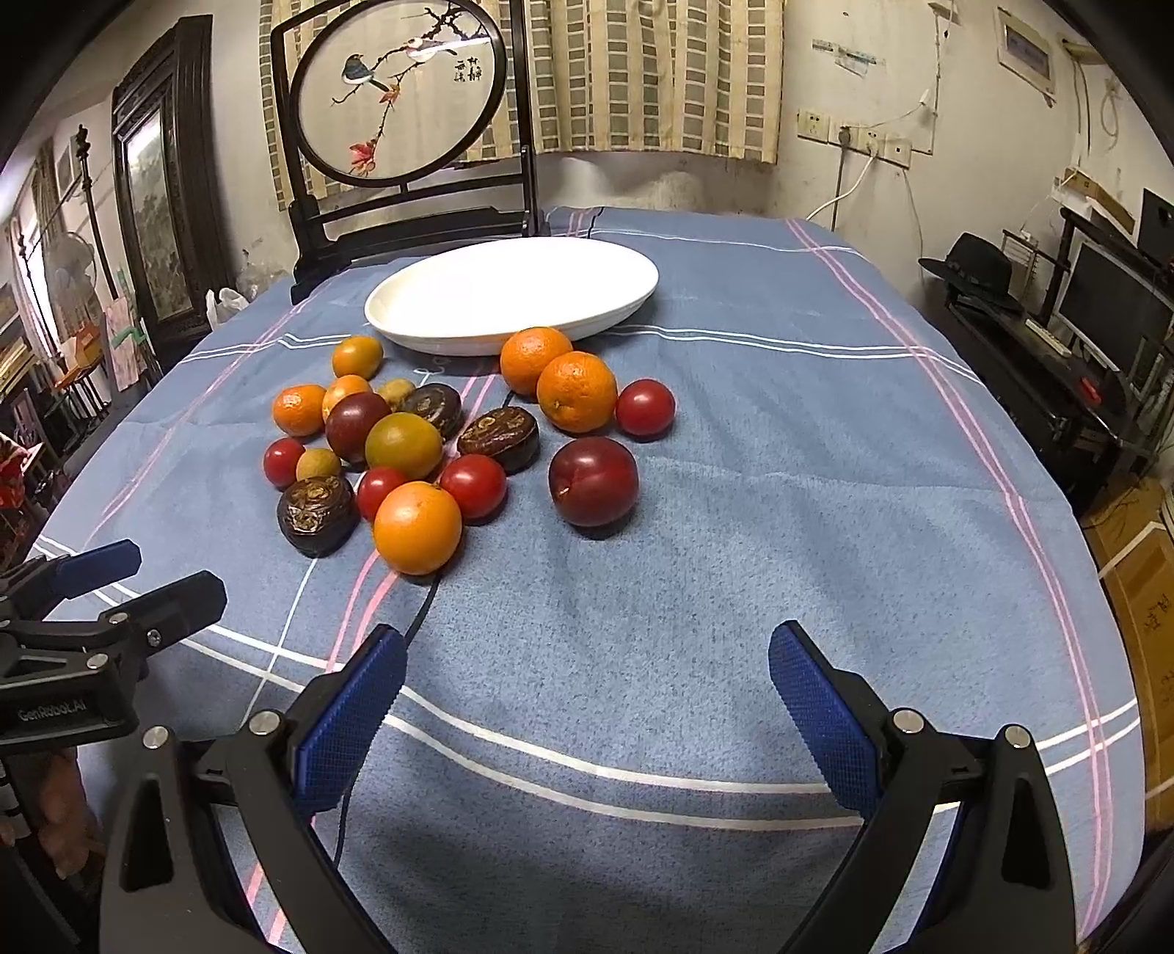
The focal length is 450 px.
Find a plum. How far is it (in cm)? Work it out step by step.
Pixel: (593, 481)
Opposite edges: (586, 437), (602, 531)
Size in the image = √((602 − 586)² + (531 − 437)²) = 95 px
True size ≈ 4.0 cm
Distance from the camera = focal length × true size ÷ size in the image = 450 × 4.0 ÷ 95 = 18.9 cm
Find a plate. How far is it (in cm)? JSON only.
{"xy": [514, 294], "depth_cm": 38.7}
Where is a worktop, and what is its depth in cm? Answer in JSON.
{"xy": [808, 514], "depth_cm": 19.7}
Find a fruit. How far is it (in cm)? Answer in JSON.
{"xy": [499, 437], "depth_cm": 21.7}
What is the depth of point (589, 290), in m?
0.384
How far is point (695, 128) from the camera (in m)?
0.721
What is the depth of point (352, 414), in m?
0.223
